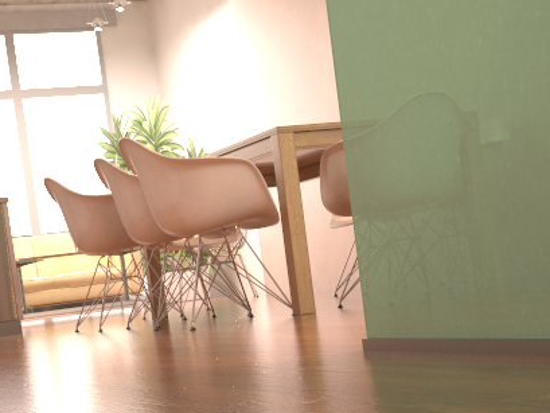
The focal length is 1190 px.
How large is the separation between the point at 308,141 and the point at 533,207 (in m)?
3.14

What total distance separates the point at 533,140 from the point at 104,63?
38.6ft

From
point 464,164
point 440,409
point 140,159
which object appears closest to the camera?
point 440,409

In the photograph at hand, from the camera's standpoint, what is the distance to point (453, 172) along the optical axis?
2.32m

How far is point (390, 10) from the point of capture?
2489mm

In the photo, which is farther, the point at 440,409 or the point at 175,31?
the point at 175,31

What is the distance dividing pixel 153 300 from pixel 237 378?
4.58 m

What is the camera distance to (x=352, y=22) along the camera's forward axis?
264cm

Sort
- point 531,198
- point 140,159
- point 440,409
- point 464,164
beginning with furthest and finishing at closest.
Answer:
1. point 140,159
2. point 464,164
3. point 531,198
4. point 440,409

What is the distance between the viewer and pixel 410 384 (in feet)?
6.21

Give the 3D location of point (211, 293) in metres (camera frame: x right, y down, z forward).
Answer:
(-0.69, 0.95, 12.88)

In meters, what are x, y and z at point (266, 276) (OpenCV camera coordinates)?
(-0.07, 0.57, 9.69)

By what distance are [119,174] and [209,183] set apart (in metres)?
0.85

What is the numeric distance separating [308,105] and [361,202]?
6.09 meters

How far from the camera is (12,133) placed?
513 inches

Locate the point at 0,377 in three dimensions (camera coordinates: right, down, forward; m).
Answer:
(-0.80, 0.50, 3.41)

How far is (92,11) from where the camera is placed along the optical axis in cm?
1349

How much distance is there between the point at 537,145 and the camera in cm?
208

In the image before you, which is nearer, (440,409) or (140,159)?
(440,409)

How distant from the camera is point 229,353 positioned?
3.21m

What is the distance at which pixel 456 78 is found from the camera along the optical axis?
2.29m

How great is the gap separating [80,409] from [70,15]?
11.6 meters

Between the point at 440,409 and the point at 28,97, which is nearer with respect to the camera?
the point at 440,409
